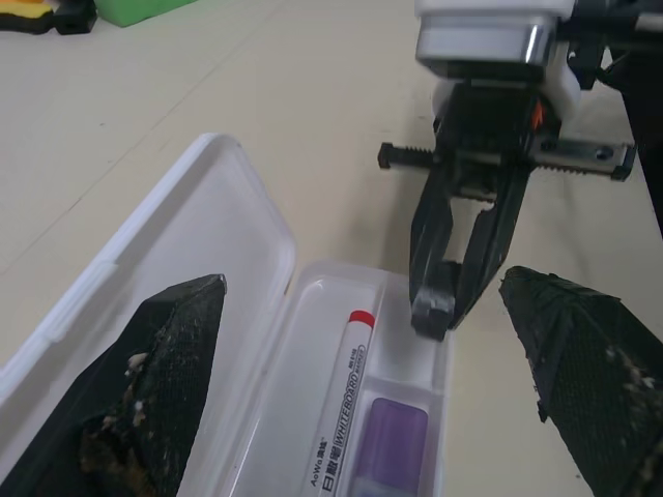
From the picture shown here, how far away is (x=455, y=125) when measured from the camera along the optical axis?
0.166 meters

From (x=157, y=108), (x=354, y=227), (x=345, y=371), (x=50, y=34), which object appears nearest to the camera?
(x=345, y=371)

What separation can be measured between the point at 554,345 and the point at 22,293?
281 millimetres

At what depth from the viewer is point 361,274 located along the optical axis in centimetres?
24.3

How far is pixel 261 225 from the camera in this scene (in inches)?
8.39

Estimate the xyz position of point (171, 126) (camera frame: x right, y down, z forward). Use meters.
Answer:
(-0.139, -0.108, 0.353)

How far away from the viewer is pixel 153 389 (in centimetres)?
6.5

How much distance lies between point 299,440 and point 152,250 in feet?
0.355

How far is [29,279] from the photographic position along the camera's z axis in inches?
9.78

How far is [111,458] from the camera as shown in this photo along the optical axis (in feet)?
0.190

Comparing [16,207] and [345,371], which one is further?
[16,207]

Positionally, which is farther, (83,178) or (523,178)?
(83,178)

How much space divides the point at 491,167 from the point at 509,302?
0.094 m

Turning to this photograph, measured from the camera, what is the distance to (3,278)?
0.249 m

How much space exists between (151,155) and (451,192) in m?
0.250

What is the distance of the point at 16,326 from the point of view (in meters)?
0.227

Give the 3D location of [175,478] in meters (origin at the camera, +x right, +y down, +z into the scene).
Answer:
(-0.027, 0.040, 0.070)

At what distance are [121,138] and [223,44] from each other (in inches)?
7.60

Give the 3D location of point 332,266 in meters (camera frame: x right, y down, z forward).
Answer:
(0.000, 0.010, 0.246)

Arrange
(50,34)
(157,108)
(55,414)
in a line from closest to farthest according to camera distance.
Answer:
(55,414) → (157,108) → (50,34)

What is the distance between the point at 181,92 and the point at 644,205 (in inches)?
15.55

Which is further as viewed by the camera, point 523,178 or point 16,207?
point 16,207

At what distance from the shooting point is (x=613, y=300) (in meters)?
0.075
